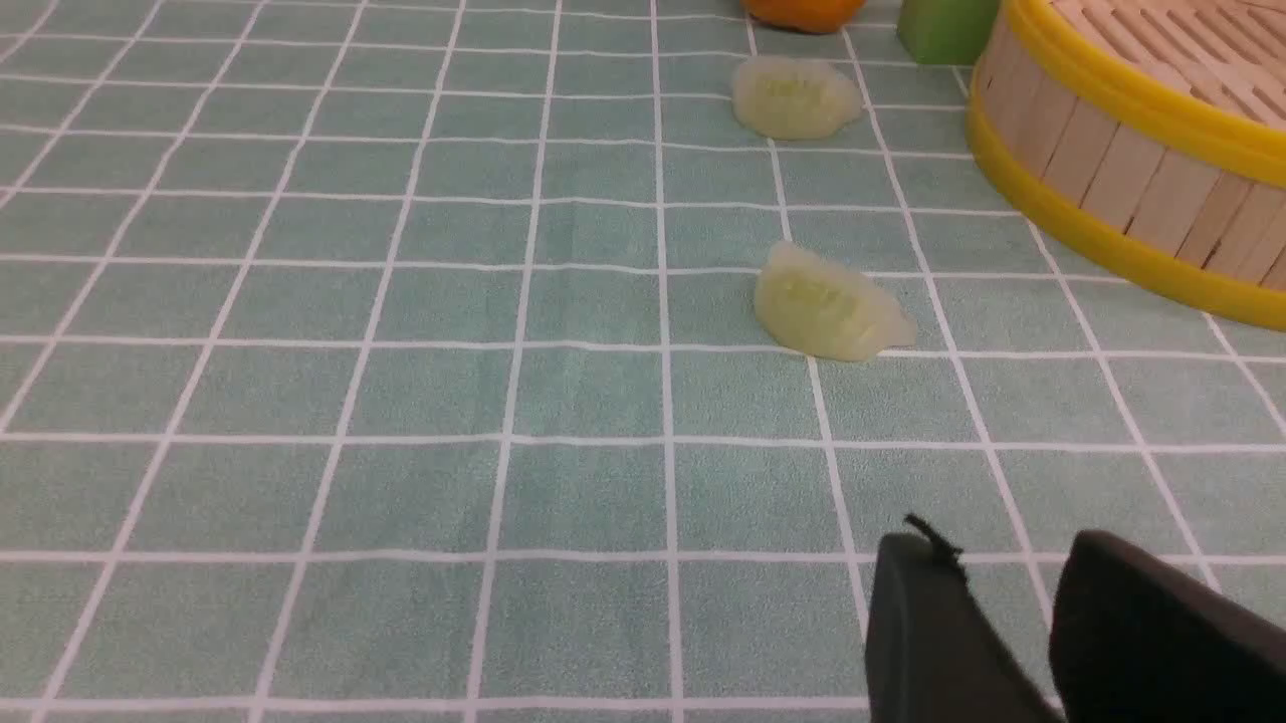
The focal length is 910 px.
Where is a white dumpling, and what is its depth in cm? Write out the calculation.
Position in the image: (797, 101)
Endpoints: (733, 97), (860, 97)
Size in pixels = 860 − 733 = 127 px
Actual size ≈ 6.1 cm
Distance = focal length × actual size ÷ size in pixels = 910 × 6.1 ÷ 127 = 43.7 cm
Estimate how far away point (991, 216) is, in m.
0.367
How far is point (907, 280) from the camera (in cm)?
33.6
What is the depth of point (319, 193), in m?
0.353
